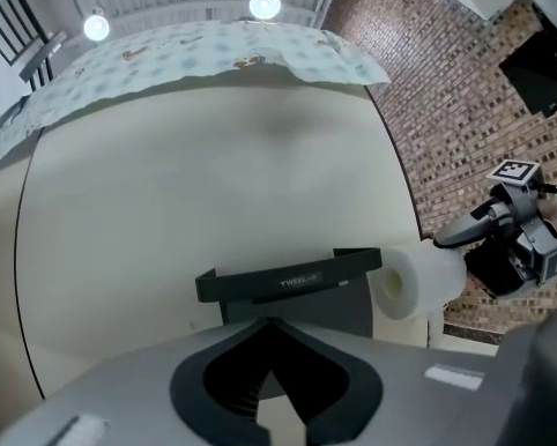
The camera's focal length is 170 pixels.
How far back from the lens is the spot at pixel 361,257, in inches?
6.0 inches.

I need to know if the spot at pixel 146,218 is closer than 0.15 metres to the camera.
No.

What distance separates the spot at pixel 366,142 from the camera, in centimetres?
33.2 centimetres.

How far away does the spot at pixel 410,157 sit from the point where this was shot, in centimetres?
167.2 centimetres.

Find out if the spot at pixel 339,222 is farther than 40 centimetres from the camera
No.

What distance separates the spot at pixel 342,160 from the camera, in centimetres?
30.5 centimetres.

